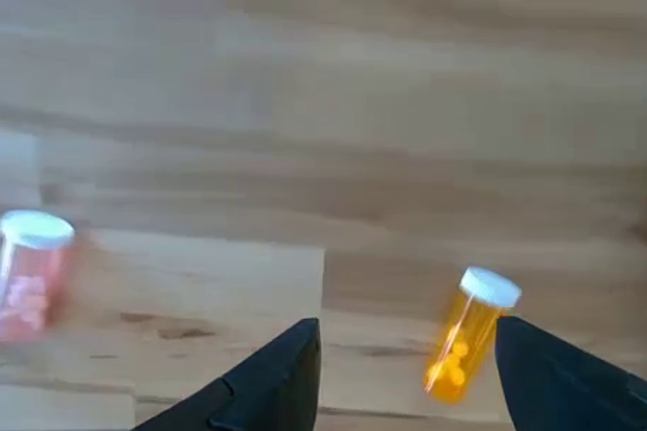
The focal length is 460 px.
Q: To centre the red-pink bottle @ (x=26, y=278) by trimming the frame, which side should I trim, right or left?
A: Right
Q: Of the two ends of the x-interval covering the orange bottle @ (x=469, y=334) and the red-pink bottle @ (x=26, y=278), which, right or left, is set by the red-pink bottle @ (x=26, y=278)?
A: Left
